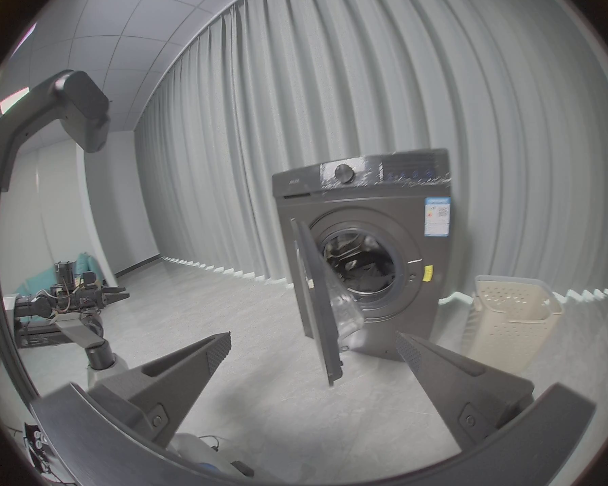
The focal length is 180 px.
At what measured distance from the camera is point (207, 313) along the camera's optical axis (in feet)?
4.069

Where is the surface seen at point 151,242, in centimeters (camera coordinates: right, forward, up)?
(-312.8, 294.7, 1.8)

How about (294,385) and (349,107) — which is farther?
(349,107)

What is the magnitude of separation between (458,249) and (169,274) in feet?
10.544

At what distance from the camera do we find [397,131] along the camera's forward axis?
2.527 feet

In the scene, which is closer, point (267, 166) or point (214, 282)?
point (267, 166)

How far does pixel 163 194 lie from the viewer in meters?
2.194

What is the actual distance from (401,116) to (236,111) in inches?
47.27

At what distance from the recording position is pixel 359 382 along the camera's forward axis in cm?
59.2

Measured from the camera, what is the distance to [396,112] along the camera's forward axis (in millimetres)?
726

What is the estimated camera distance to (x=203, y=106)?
1325mm

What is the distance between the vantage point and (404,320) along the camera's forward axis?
55.2cm

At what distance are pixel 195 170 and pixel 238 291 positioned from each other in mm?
1356

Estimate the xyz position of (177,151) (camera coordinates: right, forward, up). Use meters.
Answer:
(-1.543, 1.724, 1.110)

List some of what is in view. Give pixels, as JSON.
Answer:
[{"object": "white panelled ceiling", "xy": [119, 27]}]

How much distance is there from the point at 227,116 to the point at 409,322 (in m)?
1.820

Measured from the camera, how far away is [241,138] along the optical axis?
1216 millimetres

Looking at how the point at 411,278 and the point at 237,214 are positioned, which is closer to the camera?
the point at 411,278
